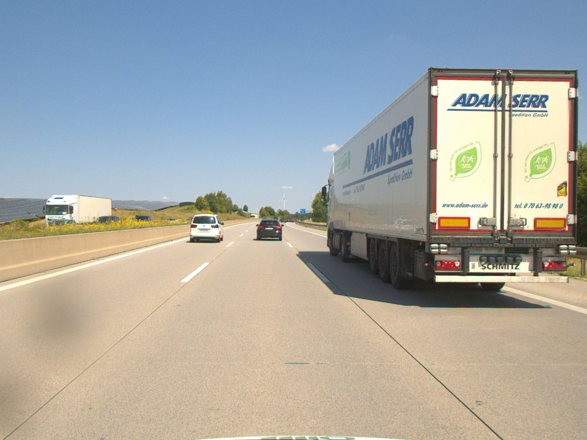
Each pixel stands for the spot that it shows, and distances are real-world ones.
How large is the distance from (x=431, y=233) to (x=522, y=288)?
3152 millimetres

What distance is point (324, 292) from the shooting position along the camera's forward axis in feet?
40.5

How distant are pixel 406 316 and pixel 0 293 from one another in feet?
25.8

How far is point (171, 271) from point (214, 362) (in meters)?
10.7

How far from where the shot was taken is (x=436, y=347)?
7.24 metres

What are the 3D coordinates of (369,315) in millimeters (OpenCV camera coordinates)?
(1187, 1435, 9338)

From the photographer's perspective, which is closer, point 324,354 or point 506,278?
point 324,354

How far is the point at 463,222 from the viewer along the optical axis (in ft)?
30.6

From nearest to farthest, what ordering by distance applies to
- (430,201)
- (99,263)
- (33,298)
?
(430,201) < (33,298) < (99,263)

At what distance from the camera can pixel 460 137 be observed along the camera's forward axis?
30.5 ft

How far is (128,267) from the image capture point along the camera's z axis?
17812 millimetres

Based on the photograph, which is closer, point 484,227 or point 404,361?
point 404,361

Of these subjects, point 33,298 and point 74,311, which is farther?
point 33,298

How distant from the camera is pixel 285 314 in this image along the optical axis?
9386mm

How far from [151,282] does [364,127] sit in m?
7.31

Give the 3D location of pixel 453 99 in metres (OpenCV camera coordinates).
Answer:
(2.49, -1.78, 9.27)

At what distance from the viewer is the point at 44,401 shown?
489cm

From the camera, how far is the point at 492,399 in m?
5.14

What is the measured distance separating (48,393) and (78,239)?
1550 centimetres

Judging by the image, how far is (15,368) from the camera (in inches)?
235

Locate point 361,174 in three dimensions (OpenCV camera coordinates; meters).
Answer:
(1.99, -1.28, 17.43)

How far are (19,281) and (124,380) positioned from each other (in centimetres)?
965

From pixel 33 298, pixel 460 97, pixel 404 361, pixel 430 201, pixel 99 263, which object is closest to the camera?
pixel 404 361
